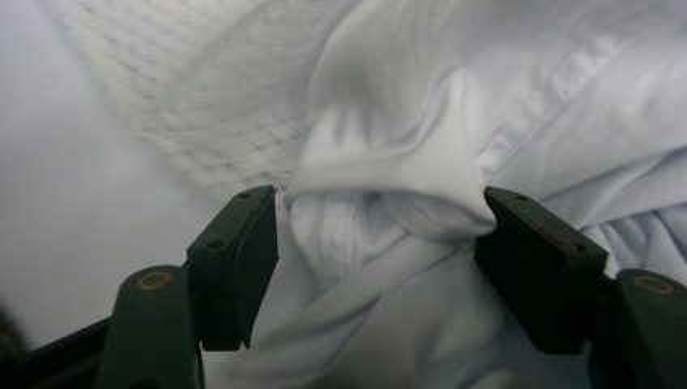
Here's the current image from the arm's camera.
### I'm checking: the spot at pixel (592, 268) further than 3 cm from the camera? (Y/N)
Y.

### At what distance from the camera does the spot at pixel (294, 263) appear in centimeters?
10.8

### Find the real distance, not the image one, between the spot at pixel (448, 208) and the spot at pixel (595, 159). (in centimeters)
4.3

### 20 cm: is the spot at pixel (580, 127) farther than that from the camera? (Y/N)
N.

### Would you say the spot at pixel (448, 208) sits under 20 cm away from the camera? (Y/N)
Y.

